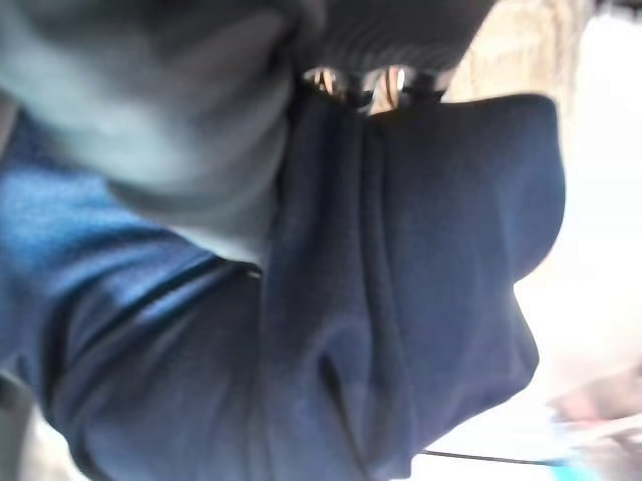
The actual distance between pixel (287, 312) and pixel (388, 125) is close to 0.052 m.
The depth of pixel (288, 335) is 0.065 m.
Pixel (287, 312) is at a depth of 0.067 m.
